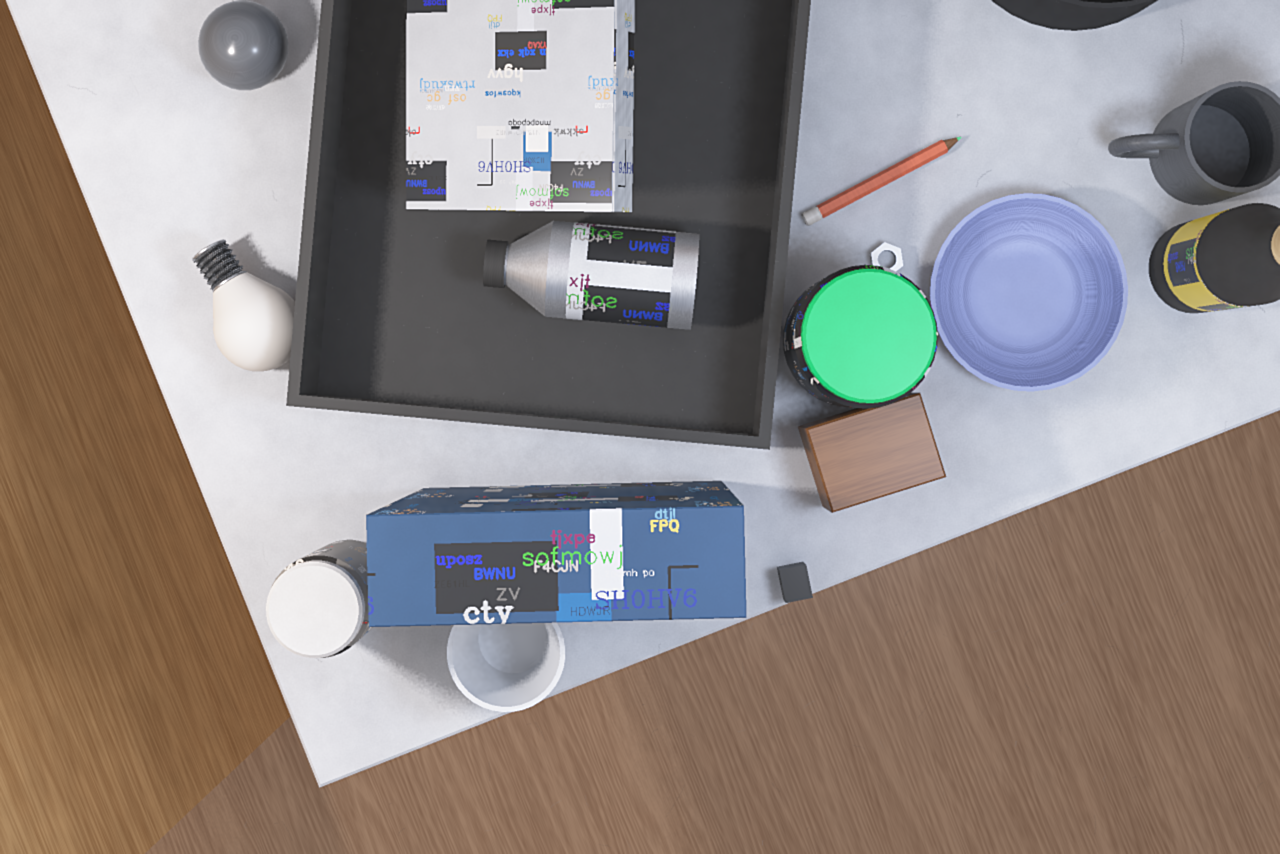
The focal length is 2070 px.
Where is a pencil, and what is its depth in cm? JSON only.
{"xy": [878, 181], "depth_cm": 134.2}
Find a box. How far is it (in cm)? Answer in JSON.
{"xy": [557, 554], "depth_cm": 106.5}
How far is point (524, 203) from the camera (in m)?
1.244
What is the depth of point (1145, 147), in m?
1.276
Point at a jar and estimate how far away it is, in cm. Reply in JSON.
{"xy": [321, 601], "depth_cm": 120.3}
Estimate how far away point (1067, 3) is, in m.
1.258
